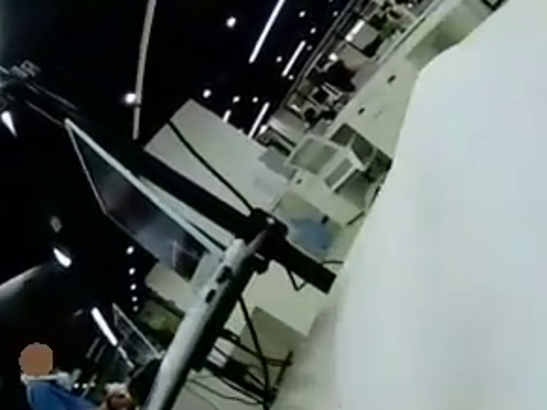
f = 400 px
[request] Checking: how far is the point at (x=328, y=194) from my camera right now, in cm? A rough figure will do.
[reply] It's 348 centimeters away.
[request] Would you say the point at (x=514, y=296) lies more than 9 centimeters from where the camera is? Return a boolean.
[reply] True
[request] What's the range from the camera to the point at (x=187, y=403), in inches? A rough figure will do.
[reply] 56 inches, roughly.
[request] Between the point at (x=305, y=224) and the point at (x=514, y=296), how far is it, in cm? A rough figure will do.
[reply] Roughly 397 centimeters in a straight line.
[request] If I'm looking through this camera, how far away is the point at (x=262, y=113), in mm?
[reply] Looks like 5693 millimeters.
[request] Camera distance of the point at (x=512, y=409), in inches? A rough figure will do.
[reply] The point at (x=512, y=409) sits about 5 inches away.
